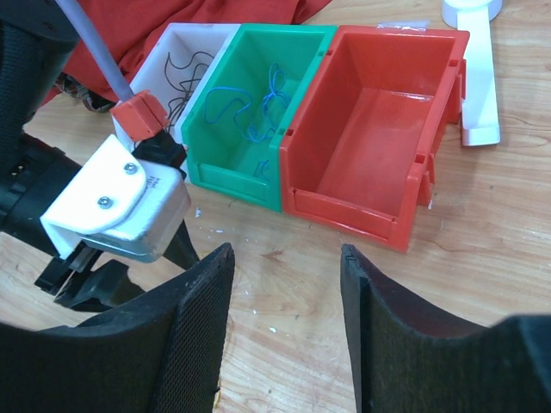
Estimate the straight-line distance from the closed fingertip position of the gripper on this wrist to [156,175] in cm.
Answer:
7.3

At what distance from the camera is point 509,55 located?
34.5cm

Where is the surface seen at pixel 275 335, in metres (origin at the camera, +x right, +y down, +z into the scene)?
(0.000, 0.117, 0.335)

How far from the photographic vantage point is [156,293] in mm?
95

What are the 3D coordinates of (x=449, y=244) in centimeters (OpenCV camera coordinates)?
(14.7, 3.2, 30.1)

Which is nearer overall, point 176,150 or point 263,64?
point 176,150

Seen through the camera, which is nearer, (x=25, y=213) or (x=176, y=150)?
(x=176, y=150)

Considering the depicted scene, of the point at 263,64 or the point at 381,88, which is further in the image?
the point at 263,64

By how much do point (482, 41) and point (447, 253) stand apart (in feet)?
0.69

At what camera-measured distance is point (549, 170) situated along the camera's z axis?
0.29 meters

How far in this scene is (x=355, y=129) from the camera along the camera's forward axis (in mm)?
383

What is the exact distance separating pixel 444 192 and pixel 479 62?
13.0 centimetres

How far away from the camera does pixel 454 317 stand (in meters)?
0.07

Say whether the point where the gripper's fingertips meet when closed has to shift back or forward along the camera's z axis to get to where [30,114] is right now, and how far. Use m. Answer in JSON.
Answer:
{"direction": "forward", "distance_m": 0.052}

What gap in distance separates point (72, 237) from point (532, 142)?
1.152 ft

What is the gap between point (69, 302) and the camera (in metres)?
0.23

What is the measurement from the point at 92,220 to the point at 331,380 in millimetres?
228

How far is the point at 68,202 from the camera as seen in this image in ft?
0.56

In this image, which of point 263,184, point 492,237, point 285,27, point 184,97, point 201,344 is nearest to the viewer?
point 201,344

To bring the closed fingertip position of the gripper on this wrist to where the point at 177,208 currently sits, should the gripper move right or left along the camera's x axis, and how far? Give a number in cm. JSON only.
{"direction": "left", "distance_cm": 5.3}

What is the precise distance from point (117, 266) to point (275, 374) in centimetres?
17.6

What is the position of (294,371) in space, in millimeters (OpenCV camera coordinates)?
(17, 141, 315)

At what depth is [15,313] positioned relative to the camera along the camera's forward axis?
19.58 inches

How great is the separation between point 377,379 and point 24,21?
205mm

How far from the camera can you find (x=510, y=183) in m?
0.30

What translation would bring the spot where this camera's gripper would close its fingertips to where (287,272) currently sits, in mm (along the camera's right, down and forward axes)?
(7, 44, 206)

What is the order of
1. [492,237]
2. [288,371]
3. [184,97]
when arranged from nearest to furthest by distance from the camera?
[492,237]
[288,371]
[184,97]
